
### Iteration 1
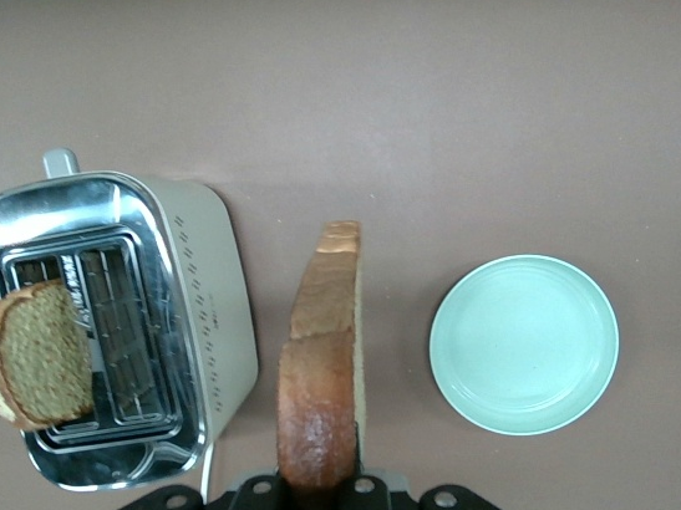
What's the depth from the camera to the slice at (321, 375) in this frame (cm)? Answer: around 11.7 cm
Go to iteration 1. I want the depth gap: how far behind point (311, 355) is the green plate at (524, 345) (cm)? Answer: around 40.0 cm

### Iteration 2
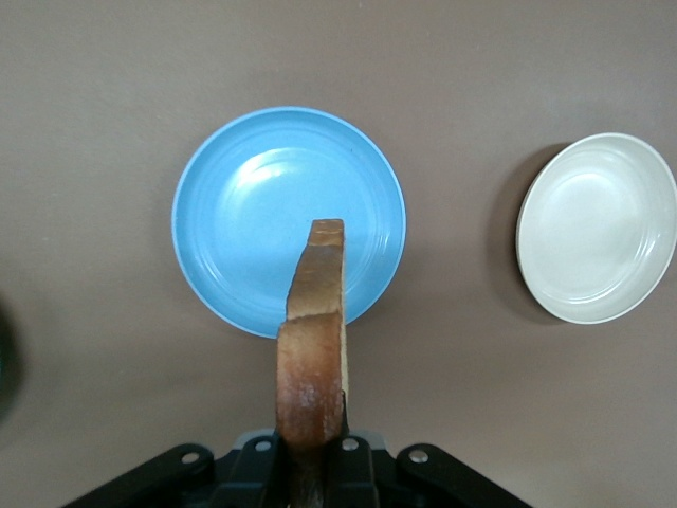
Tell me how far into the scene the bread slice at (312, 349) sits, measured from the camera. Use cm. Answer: around 11.6 cm
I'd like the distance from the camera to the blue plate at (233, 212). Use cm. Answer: around 35.9 cm

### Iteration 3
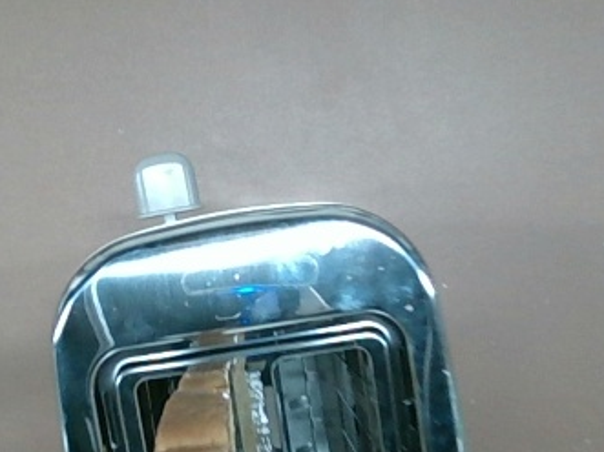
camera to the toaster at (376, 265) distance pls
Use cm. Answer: around 26.3 cm
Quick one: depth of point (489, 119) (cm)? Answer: around 45.4 cm
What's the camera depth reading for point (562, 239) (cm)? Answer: around 45.7 cm
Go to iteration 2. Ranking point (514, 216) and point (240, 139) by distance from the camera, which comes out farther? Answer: point (514, 216)
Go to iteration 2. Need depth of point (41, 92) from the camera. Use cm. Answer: around 32.1 cm

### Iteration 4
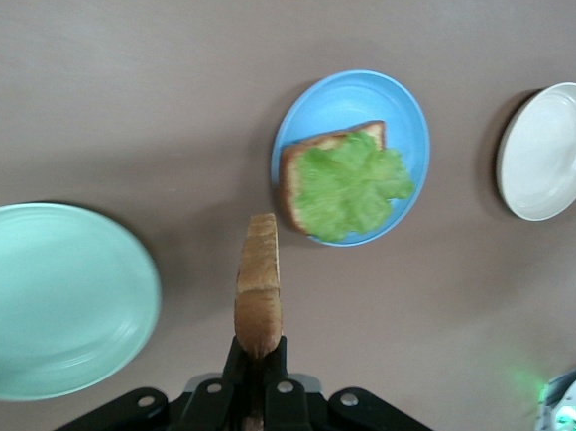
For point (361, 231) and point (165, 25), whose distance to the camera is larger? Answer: point (361, 231)
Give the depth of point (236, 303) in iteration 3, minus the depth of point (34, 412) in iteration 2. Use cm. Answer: -10.2 cm
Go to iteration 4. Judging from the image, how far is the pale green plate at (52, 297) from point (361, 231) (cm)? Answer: around 33.8 cm
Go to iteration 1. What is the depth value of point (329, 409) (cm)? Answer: around 11.5 cm
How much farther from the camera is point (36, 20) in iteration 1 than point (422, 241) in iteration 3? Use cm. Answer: 8.1 cm
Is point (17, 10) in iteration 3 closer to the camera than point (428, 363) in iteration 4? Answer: yes
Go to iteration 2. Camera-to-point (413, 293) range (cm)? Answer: around 41.9 cm
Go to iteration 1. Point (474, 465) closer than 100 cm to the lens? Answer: yes
